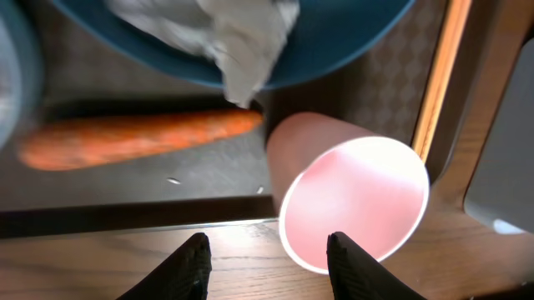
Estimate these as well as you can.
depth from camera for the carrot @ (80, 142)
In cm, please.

14.4

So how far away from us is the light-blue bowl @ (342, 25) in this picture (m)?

0.146

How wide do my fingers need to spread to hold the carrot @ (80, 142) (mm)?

24

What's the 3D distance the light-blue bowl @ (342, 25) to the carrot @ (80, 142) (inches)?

6.1

